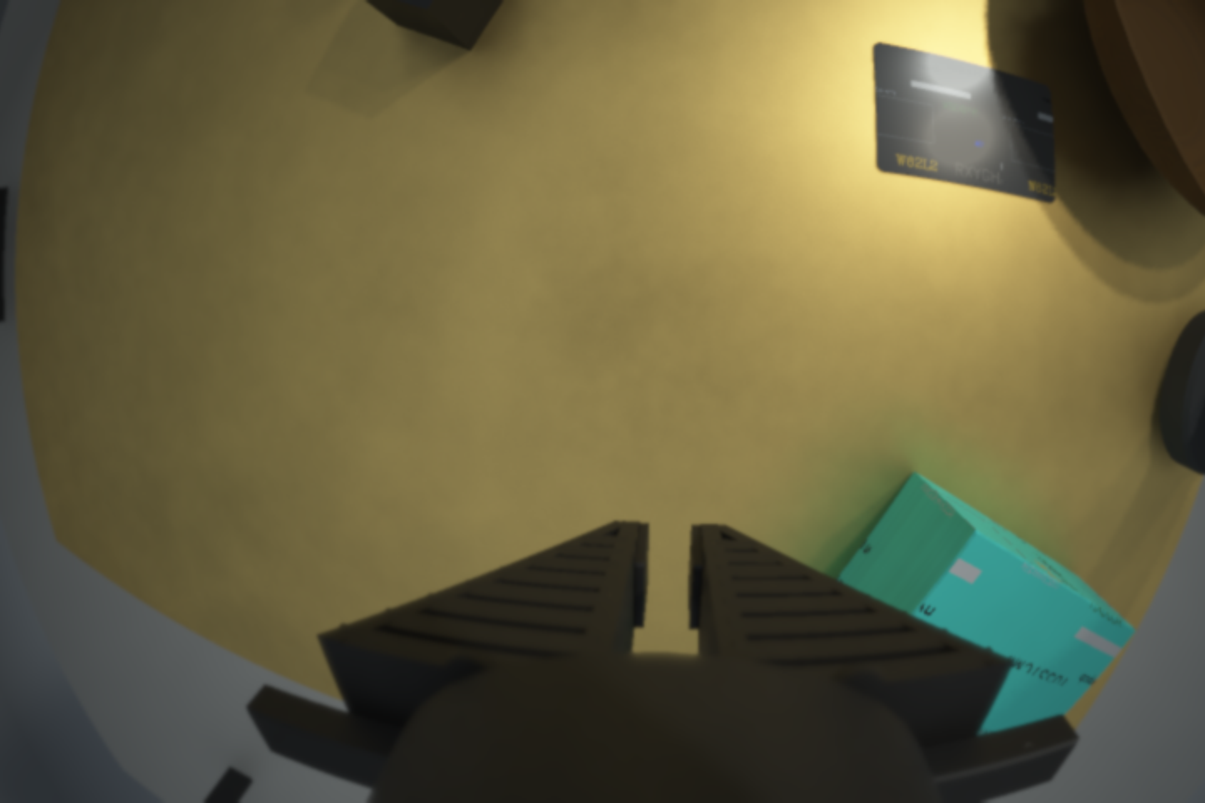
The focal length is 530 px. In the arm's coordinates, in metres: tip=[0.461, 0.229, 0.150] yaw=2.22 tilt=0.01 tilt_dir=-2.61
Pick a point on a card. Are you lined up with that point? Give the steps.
Card: at (963, 122)
Spot straight below the gripper: (673, 420)
Offset right in the picture ≈ 0.109 m
Offset up in the picture ≈ 0.124 m
Picture right, in the arm's axes = (cos(yaw), sin(yaw)) = (cos(2.22), sin(2.22)) = (-0.605, 0.797)
Picture up, in the arm's axes = (-sin(yaw), cos(yaw)) = (-0.797, -0.605)
Move = offset right · picture right + offset up · picture up = 0.109 · (-0.605, 0.797) + 0.124 · (-0.797, -0.605) = (-0.165, 0.012) m
Goal = tip + move = (0.461, 0.229) + (-0.165, 0.012) = (0.296, 0.241) m
Distance to move = √((-0.165)² + 0.012²) = 0.165 m
Lined up (within 0.02 m)? 0.165 ≥ 0.02, so no
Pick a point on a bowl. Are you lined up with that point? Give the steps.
Bowl: at (1187, 116)
Spot straight below the gripper: (673, 420)
Offset right in the picture ≈ 0.260 m
Offset up in the picture ≈ 0.171 m
Picture right, in the arm's axes = (cos(yaw), sin(yaw)) = (cos(2.22), sin(2.22)) = (-0.605, 0.797)
Picture up, in the arm's axes = (-sin(yaw), cos(yaw)) = (-0.797, -0.605)
Move = offset right · picture right + offset up · picture up = 0.260 · (-0.605, 0.797) + 0.171 · (-0.797, -0.605) = (-0.294, 0.104) m
Goal = tip + move = (0.461, 0.229) + (-0.294, 0.104) = (0.167, 0.333) m
Distance to move = √((-0.294)² + 0.104²) = 0.312 m
Lined up (within 0.02 m)? 0.312 ≥ 0.02, so no
